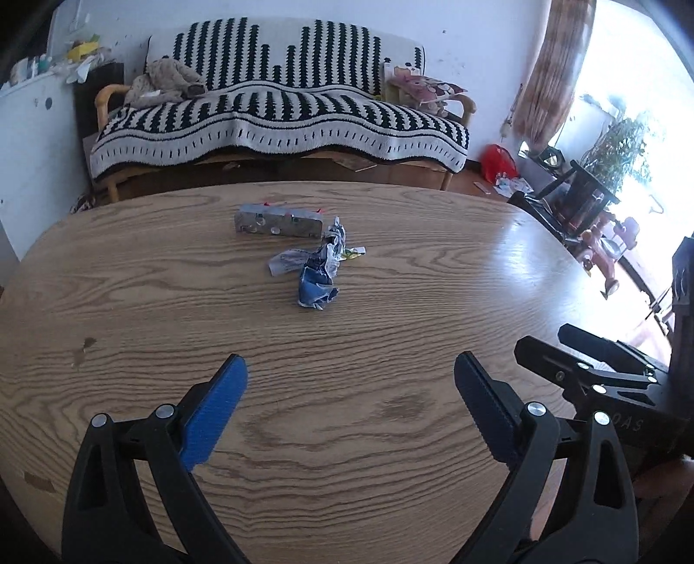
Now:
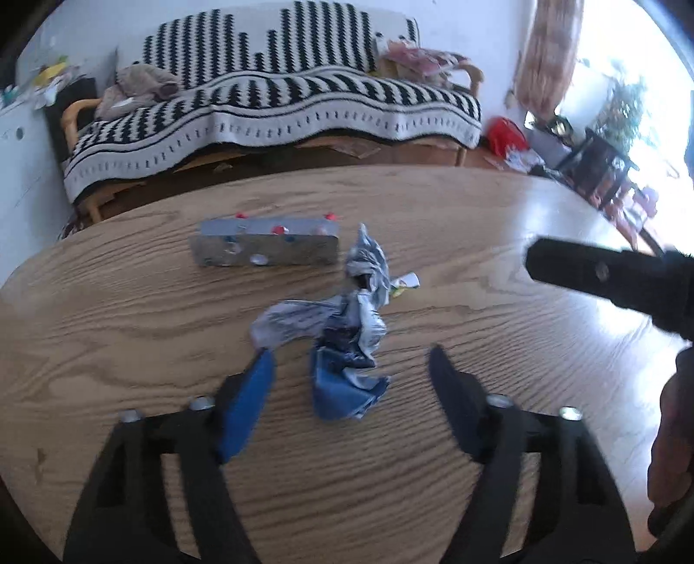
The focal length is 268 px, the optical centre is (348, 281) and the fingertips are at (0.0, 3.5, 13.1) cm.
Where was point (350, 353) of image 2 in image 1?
[320, 271]
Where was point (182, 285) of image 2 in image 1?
[225, 240]
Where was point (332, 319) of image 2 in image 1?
[312, 255]
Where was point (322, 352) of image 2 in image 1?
[306, 269]
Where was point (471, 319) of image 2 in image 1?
[396, 277]
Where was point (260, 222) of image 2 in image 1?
[277, 209]
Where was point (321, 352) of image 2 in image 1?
[306, 268]
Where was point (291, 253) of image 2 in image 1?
[295, 229]
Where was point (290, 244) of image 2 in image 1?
[295, 223]
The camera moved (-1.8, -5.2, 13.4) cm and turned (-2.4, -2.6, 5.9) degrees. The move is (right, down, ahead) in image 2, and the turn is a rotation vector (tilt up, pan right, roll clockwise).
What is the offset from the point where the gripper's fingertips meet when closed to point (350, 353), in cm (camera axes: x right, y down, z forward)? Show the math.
Same point in image 1: (320, 271)
Lens distortion: small
With the camera's turn undone = (320, 271) rotated by (2.4, 2.6, -5.9) degrees = (331, 262)
Parallax in y = 262 − 353 = -91 px
Pixels from centre = 262 − 281 = -19 px
Depth = (focal length × move down − pixels from centre × move ahead) / parallax = (268 × (-5.2) − (-19) × 13.4) / (-91) = (-1393.6 − (-254.6)) / (-91) = -1139 / (-91) = 12.5 cm
Right of the camera = (x − centre x) × depth / focal length = (350 − 348) × 12.5 / 268 = 0.1 cm
Down from the camera = (y − centre y) × depth / focal length = (353 − 281) × 12.5 / 268 = 3.4 cm
From the fingertips = (right, down, depth) − fingertips = (0.1, 3.4, 12.5) − (0.0, 3.5, 13.1) = (0.1, -0.1, -0.6) cm
Between the fingers? yes
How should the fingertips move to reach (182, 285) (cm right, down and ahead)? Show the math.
Same point in image 1: (225, 240)
Lens distortion: too large to triangulate
Depth by eye ≈ 17.6 cm
Right of the camera ≈ -12.7 cm
Down from the camera ≈ 0.3 cm
From the fingertips = (right, down, depth) − fingertips = (-12.7, 0.3, 17.6) − (0.0, 3.5, 13.1) = (-12.7, -3.2, 4.5) cm
Between the fingers? no
